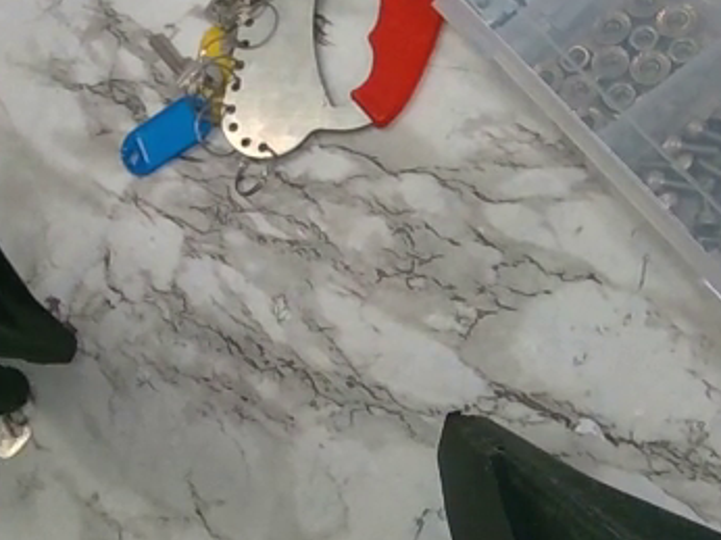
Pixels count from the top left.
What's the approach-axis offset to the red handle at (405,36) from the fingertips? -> 8.8 inches.
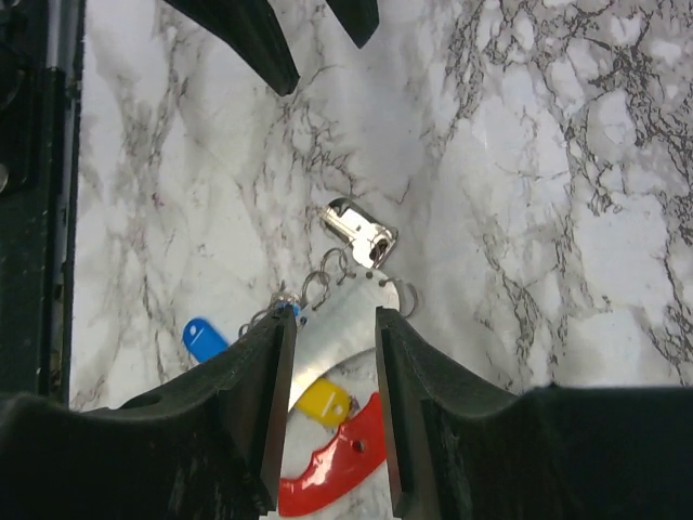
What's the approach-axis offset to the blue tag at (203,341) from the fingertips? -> 2.1 inches.
